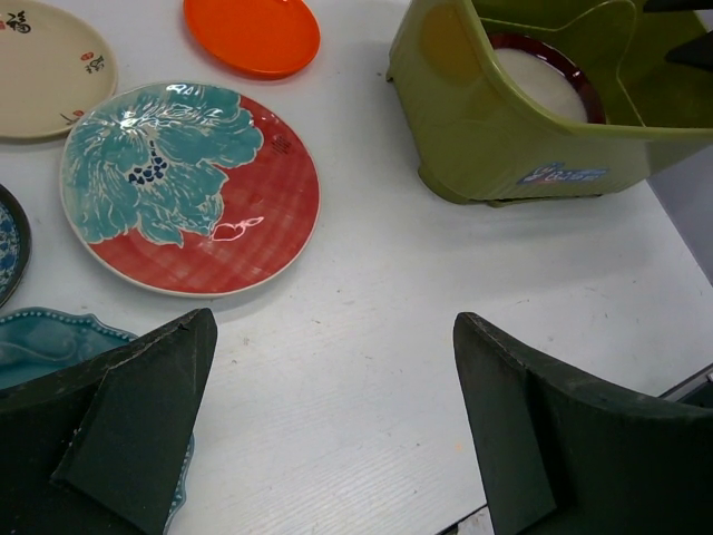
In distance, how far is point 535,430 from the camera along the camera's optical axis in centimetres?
8.4

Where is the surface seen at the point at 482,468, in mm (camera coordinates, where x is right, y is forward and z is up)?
(37, 118, -53)

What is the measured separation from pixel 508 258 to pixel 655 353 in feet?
0.73

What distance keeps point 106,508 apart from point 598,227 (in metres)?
0.63

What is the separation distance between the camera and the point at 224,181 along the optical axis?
1.328ft

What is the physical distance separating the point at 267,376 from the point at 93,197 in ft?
0.66

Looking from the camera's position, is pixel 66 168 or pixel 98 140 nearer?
pixel 66 168

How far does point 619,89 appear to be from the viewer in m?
0.63

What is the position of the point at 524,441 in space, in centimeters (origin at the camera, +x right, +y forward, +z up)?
(3.6, 9.0, -3.5)

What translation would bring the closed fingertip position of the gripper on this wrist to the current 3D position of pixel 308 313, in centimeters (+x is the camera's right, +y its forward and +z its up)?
(-3.1, 24.6, -2.1)

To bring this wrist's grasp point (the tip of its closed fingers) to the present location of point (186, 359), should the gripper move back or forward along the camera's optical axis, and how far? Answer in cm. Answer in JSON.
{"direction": "back", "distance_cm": 2.3}

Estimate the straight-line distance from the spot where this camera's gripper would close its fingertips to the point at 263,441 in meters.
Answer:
0.23

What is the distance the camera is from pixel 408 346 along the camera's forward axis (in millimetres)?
417

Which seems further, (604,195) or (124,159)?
(604,195)

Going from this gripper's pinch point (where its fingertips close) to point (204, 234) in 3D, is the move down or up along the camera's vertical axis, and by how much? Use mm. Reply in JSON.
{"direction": "up", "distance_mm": 49}

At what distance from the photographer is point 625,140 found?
0.40 m

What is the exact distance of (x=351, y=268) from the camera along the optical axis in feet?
1.41

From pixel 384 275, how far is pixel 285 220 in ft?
0.37

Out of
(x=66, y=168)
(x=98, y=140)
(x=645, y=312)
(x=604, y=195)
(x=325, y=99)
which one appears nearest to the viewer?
(x=66, y=168)

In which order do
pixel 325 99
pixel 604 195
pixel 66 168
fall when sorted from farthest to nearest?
pixel 604 195 → pixel 325 99 → pixel 66 168

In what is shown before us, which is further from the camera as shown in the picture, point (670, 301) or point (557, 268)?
point (670, 301)

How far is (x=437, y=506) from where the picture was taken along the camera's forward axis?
369mm

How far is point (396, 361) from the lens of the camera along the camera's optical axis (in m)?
0.41

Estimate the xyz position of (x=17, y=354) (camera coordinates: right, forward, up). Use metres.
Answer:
(-0.230, 0.300, -0.058)

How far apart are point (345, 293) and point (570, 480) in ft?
1.14

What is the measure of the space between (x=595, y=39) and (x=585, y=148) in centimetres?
33.5

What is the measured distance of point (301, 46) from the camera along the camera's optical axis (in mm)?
506
